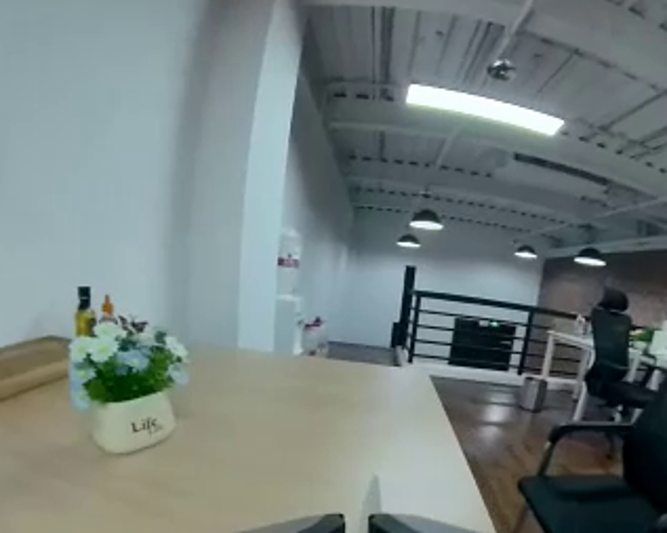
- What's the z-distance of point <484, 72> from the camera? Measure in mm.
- 2332 millimeters
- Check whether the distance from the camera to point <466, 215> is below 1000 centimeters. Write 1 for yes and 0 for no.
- 1
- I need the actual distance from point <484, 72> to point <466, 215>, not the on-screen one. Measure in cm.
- 251 centimeters
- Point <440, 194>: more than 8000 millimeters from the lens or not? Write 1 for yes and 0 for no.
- 0
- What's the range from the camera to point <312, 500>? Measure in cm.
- 30 centimeters
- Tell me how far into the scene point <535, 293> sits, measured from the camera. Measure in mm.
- 4364 millimeters
